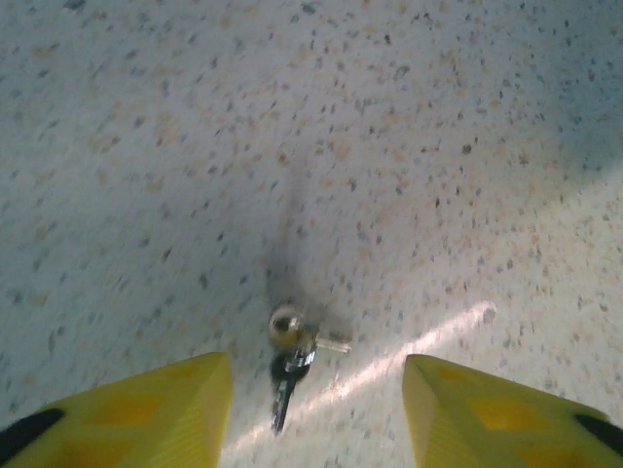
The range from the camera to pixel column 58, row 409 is 7 cm.
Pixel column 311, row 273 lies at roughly 13 cm from the camera.
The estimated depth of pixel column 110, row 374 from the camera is 12 cm.
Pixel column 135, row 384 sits 7 cm from the camera.
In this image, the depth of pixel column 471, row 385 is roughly 7 cm.
